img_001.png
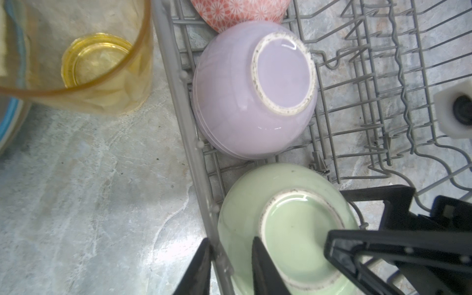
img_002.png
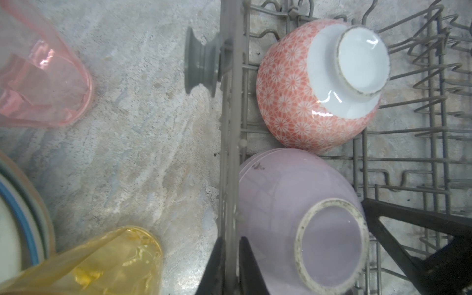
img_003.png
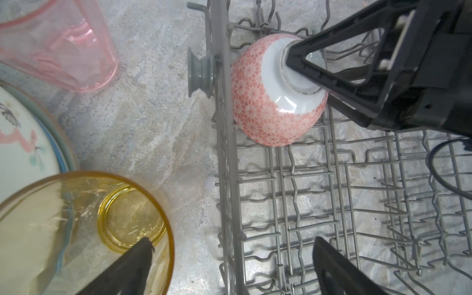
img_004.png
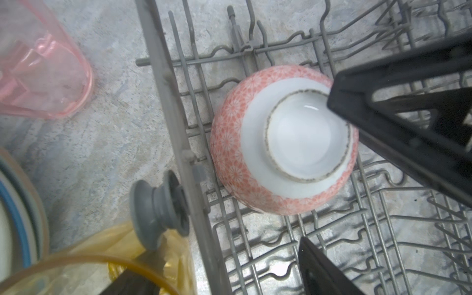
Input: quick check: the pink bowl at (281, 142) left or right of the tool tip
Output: right
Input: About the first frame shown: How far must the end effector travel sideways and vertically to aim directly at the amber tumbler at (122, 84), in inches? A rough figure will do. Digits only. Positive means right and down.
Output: -2, -3
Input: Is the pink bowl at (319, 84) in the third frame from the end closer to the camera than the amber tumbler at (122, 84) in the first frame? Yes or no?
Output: No.
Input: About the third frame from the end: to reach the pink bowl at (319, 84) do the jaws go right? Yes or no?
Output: Yes.
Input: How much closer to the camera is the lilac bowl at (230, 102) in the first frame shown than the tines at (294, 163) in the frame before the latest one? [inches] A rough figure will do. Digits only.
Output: 4
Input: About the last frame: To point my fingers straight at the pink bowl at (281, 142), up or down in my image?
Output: up
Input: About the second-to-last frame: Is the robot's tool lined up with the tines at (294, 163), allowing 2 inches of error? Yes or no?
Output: No.
